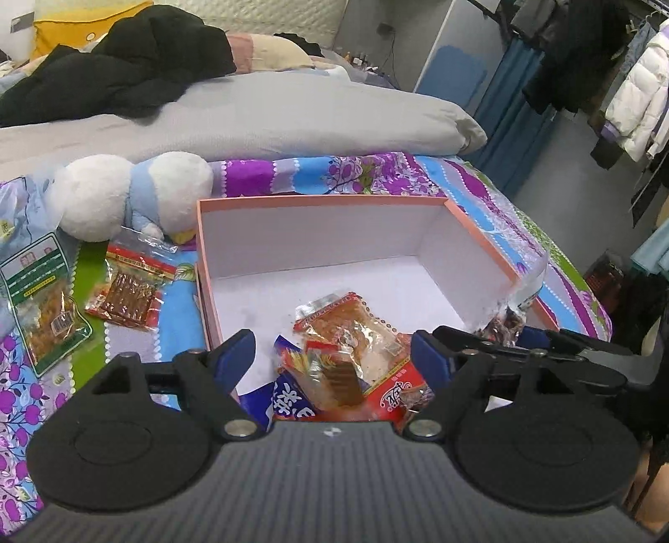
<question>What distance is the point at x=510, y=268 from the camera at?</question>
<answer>The point at x=510, y=268 sits about 34.1 centimetres away.</answer>
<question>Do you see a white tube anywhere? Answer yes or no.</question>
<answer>no</answer>
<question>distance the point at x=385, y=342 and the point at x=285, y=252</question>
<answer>Approximately 15.4 centimetres.</answer>
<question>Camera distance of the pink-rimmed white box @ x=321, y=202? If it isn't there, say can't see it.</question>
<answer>I'd say 33.5 centimetres.</answer>
